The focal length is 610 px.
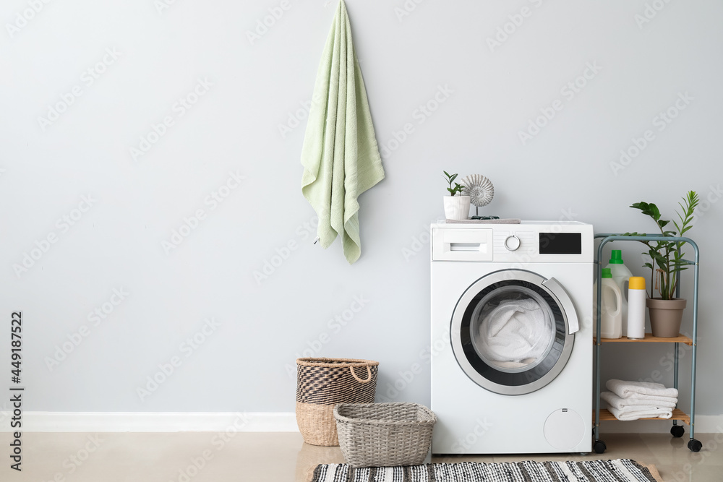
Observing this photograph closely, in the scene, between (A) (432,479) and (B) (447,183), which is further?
(B) (447,183)

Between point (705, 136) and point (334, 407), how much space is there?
1.86 metres

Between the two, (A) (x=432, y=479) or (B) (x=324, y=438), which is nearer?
(A) (x=432, y=479)

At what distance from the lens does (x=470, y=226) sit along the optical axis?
7.23 feet

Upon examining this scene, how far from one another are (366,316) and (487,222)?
2.25 ft

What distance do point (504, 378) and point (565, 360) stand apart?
232 mm

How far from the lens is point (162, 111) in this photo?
256cm

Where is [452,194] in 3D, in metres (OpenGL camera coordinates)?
(0.36, 0.18, -2.38)

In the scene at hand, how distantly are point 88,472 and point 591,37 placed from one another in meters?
2.55

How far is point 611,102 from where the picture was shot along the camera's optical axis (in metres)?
2.49

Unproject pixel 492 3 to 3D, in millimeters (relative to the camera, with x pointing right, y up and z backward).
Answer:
(540, 976, -2492)

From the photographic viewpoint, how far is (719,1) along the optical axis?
8.05 feet

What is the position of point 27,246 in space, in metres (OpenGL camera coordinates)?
(-1.43, -0.02, -2.60)

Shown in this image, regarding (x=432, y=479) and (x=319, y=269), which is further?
(x=319, y=269)

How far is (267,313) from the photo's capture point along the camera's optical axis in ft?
8.48

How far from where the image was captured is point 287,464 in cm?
222

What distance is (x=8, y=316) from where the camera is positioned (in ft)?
8.56

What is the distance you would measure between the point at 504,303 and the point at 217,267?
1198mm

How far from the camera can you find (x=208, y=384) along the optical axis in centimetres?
260

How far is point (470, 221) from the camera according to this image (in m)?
2.24

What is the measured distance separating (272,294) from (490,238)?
96 centimetres
